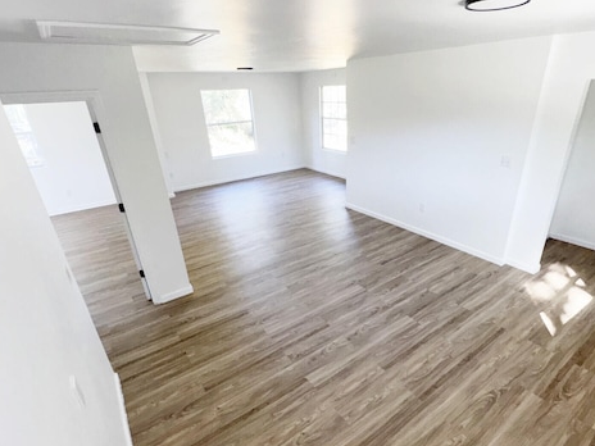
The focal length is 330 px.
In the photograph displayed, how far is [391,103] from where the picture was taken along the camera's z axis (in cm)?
450

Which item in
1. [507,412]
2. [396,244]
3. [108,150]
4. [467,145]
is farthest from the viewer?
[396,244]

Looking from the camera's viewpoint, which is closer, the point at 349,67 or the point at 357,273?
the point at 357,273

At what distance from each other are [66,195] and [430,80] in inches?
258

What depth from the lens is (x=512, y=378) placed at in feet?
7.22

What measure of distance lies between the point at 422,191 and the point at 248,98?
4973mm

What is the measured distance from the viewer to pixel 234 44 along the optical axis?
2929 millimetres

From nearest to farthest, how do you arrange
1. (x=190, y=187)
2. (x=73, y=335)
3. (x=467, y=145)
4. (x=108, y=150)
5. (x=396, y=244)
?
(x=73, y=335)
(x=108, y=150)
(x=467, y=145)
(x=396, y=244)
(x=190, y=187)

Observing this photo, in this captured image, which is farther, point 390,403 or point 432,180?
point 432,180

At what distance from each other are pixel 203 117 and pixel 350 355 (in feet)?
20.7

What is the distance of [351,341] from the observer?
271 centimetres

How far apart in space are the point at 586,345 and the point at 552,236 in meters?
2.32

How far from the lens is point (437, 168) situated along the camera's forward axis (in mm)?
4151

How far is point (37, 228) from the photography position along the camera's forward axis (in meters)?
1.56

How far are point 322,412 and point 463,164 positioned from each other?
3.20 metres

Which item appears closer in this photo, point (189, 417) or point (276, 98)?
point (189, 417)

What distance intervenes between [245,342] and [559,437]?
2.30 m

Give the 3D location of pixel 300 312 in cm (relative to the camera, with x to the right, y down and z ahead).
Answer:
(5, 88, 316)

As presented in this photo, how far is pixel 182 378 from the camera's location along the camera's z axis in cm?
250

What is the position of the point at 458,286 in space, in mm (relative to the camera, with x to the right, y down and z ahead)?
(1742, 689, 3331)

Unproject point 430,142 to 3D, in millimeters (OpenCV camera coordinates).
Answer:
(1736, -1023, 4145)

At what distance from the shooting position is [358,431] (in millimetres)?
1973

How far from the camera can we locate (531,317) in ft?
9.12
